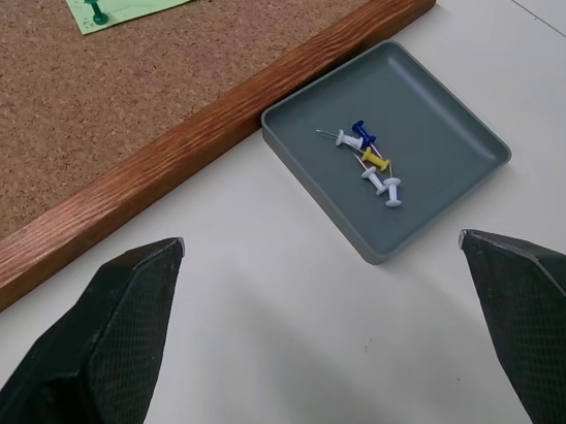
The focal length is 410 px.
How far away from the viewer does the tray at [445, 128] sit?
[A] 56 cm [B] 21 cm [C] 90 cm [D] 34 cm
[B] 21 cm
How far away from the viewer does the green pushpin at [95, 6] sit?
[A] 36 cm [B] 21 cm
[B] 21 cm
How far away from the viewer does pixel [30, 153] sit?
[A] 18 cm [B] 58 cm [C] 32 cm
[A] 18 cm
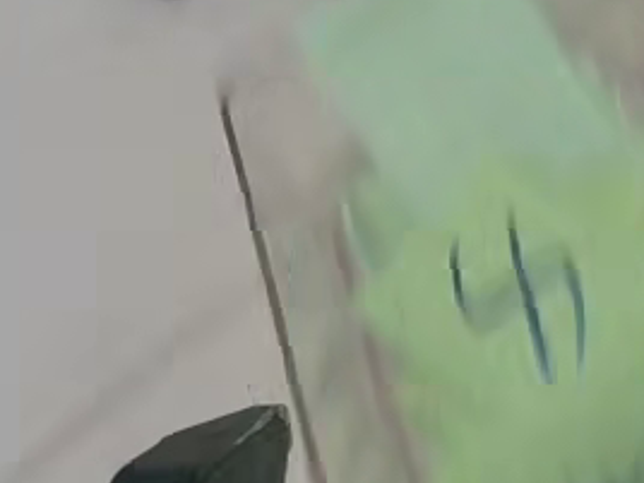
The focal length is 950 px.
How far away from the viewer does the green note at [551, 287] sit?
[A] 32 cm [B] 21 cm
[B] 21 cm
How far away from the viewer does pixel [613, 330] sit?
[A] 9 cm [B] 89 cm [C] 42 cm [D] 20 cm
[D] 20 cm
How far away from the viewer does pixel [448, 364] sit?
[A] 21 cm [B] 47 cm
[A] 21 cm
